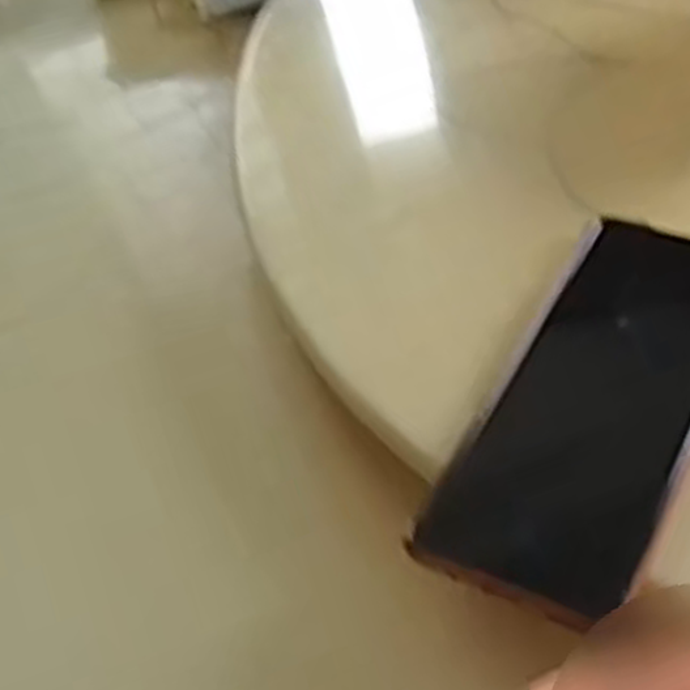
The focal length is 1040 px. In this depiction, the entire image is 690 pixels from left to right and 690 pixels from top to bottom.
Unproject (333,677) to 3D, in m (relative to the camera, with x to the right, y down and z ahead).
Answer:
(-0.003, 0.128, 0.423)

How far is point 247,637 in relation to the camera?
0.431 m

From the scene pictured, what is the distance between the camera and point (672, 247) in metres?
0.387

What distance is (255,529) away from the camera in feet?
1.472

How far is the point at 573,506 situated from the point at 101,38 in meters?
0.479

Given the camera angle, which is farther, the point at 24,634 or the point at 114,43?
the point at 114,43

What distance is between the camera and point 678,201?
1.374 feet

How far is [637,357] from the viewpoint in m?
0.366

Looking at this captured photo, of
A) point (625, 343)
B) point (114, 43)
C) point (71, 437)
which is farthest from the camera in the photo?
point (114, 43)

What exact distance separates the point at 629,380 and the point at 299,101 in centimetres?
24.2

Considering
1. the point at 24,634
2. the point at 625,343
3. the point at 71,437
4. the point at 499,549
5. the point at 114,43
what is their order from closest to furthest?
the point at 499,549
the point at 625,343
the point at 24,634
the point at 71,437
the point at 114,43

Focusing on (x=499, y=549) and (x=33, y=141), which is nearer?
(x=499, y=549)

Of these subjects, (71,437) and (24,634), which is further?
(71,437)

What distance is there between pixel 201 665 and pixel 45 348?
0.561 feet

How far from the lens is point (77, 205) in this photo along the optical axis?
0.565 meters

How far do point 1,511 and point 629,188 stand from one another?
296mm

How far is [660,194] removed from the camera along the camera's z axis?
0.423m

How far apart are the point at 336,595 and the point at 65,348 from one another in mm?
177

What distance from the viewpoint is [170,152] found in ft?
1.891

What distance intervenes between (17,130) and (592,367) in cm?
39.7

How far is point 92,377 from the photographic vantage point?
0.497m

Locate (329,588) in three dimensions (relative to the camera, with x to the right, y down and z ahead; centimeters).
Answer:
(-0.5, 9.8, 43.8)

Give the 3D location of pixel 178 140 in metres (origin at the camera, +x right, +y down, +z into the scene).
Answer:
(-0.091, -0.113, 0.582)
